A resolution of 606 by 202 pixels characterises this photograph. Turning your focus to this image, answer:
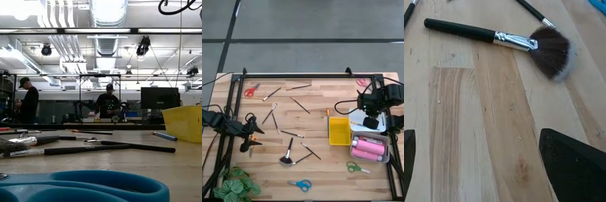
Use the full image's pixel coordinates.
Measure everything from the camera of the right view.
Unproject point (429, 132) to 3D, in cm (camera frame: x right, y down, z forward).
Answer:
(-5.5, 2.3, 16.4)

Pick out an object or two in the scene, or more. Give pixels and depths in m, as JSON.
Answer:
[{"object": "fluffy black brush", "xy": [552, 49], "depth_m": 0.238}]

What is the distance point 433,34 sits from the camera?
0.22 m

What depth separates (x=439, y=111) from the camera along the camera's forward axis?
0.18 metres

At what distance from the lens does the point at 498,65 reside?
223mm

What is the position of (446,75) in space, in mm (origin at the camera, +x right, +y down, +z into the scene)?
(-51, -23, 198)

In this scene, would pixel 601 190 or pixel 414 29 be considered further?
pixel 414 29

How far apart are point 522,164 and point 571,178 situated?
90 millimetres

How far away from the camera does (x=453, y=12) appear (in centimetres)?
24.6

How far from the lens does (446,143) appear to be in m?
0.16

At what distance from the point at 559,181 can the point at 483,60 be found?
0.15 meters

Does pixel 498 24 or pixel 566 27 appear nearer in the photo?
pixel 498 24

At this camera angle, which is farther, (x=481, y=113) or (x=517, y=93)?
(x=517, y=93)

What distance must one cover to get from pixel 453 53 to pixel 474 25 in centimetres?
4.9

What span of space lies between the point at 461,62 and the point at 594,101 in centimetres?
12.8

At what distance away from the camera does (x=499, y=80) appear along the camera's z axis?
8.38 inches

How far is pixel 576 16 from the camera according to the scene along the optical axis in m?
0.31

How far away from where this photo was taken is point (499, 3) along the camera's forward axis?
27.7cm
